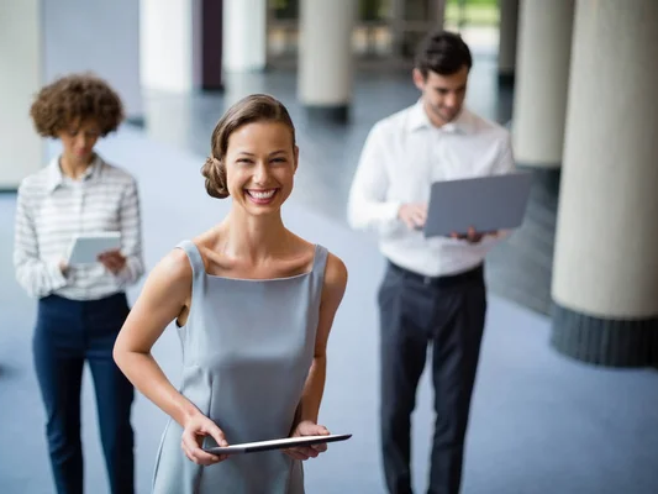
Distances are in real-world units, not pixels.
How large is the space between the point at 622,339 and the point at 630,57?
1.80 meters

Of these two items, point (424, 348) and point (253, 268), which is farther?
point (424, 348)

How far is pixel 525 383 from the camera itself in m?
6.43

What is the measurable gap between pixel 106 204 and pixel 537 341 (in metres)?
4.04

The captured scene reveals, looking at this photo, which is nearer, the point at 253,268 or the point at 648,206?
the point at 253,268

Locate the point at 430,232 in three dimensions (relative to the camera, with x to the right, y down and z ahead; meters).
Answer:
(0.40, -0.06, 4.07)

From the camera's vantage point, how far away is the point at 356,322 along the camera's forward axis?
7.52 metres

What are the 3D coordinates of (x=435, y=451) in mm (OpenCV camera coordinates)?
(454, 873, 4417)

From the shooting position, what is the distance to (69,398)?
4.01m

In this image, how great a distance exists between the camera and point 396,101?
67.1ft

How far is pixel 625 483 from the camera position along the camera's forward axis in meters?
5.18

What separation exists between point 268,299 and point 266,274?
6cm

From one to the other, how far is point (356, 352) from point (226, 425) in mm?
4510

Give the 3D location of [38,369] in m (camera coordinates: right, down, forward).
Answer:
(-1.13, 0.48, 4.00)

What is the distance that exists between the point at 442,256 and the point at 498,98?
18152 mm

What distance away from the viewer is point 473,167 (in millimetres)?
4349

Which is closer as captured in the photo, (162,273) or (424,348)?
(162,273)

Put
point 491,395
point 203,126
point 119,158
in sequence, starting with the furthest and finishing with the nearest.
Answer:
1. point 203,126
2. point 119,158
3. point 491,395

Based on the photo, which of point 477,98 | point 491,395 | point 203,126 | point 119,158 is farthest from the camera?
point 477,98

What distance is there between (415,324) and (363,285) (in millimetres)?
4141

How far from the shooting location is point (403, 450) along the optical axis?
14.9 feet

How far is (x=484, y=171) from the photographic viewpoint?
14.3 feet

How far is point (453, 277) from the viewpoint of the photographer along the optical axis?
4.28 m
